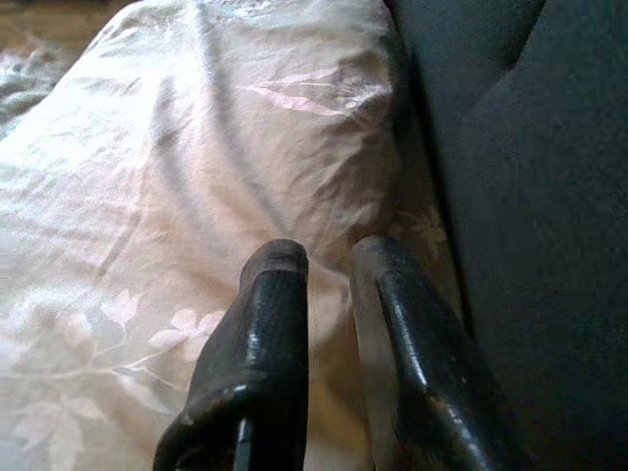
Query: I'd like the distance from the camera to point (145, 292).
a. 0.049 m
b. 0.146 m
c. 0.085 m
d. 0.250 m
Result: d
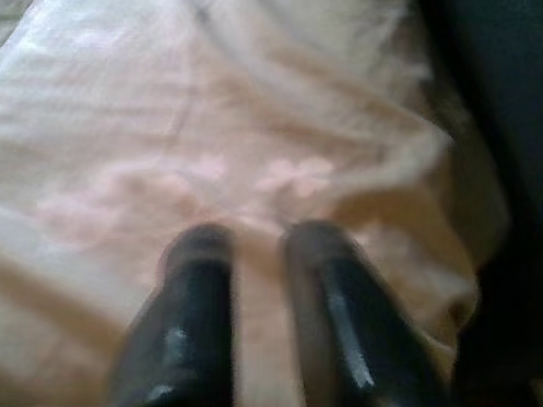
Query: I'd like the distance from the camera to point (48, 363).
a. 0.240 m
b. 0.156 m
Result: a
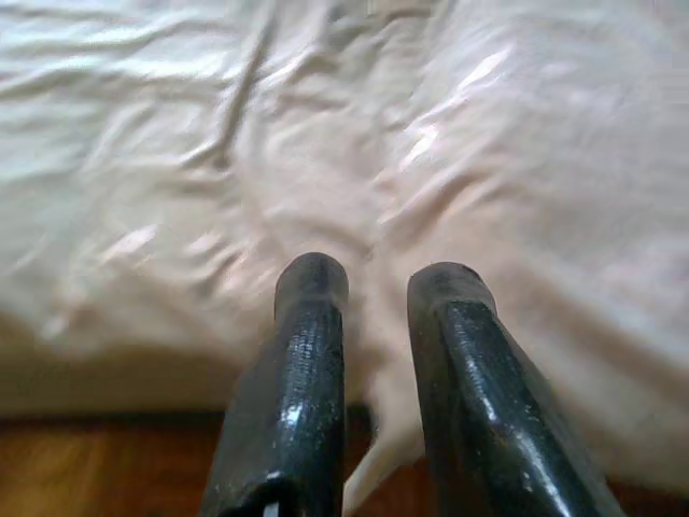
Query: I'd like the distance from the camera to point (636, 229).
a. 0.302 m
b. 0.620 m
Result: a
